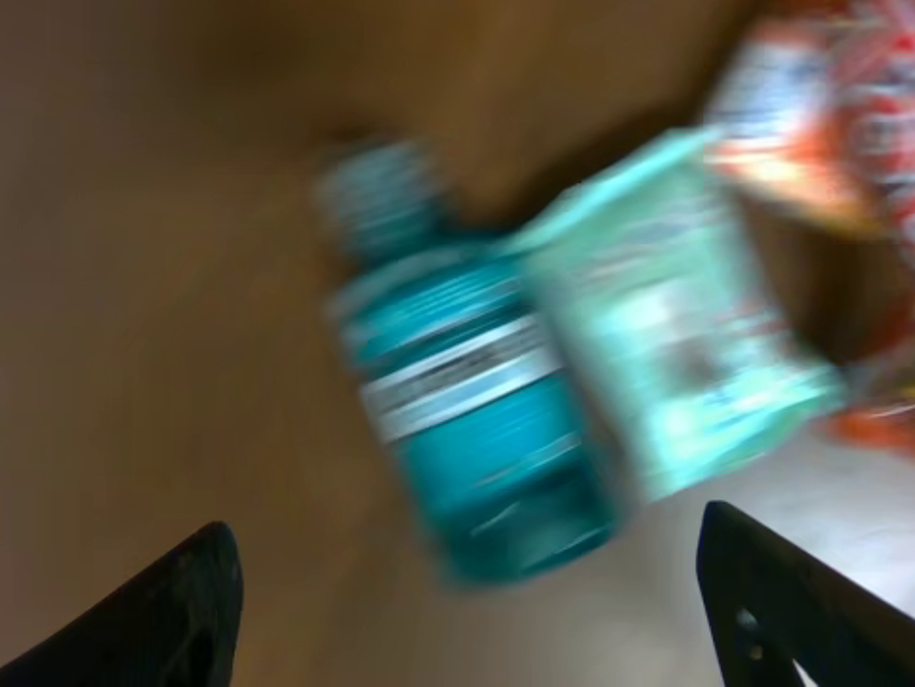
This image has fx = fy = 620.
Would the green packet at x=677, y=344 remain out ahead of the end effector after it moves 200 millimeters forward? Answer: no
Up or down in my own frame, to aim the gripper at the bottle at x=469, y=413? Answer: down
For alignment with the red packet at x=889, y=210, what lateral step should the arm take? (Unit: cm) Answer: right 15.9 centimeters
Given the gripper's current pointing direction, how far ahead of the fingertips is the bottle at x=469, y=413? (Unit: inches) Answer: about 5.0 inches
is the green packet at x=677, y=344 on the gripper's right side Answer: yes
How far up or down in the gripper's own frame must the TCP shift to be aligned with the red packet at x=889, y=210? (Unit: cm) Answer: up 2.1 centimeters
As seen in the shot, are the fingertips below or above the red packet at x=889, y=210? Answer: below
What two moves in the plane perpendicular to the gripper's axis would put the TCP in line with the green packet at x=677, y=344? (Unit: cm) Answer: right 8.0 centimeters, then down 2.3 centimeters
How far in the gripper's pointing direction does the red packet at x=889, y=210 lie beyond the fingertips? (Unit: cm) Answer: about 15.4 centimeters
